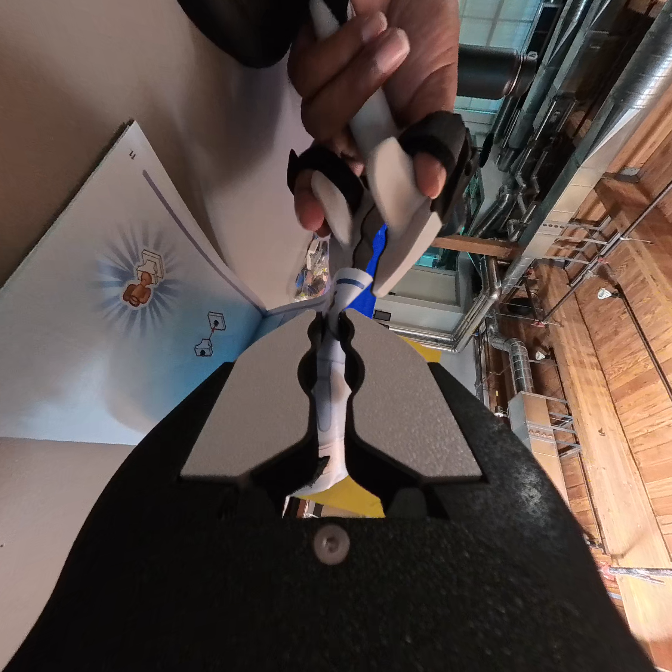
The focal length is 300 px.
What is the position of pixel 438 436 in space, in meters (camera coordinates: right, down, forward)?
(0.025, 0.024, 0.073)

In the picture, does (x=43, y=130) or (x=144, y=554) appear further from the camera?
(x=43, y=130)

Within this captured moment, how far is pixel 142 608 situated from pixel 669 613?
3.67 metres

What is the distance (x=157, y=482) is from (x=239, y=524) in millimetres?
23

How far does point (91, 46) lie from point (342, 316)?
11.2cm

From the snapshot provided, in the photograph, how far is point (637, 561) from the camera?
2391mm

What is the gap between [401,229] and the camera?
16.0 cm

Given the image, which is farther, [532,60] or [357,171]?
[532,60]

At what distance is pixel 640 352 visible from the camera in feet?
9.95

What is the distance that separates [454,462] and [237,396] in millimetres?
57

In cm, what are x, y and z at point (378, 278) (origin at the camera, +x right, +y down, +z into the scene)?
(2.2, -3.1, 16.0)

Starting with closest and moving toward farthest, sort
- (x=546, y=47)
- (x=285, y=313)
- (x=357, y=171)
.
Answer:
(x=357, y=171)
(x=285, y=313)
(x=546, y=47)

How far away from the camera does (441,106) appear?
0.542 feet

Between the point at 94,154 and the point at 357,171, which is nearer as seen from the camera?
the point at 94,154

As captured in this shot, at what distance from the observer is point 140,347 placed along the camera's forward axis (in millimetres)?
129

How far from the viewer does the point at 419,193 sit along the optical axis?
0.16 m

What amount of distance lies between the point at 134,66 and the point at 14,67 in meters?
0.04

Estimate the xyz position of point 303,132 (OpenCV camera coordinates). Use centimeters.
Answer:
(-3.1, -19.3, 28.2)

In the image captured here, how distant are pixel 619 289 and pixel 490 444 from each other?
4.66 metres

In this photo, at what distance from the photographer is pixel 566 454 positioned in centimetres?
359.1

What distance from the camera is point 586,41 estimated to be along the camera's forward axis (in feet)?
12.51

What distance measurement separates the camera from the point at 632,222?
9.574 feet

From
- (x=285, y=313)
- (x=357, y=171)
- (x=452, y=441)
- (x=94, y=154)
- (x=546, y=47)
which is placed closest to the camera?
(x=452, y=441)
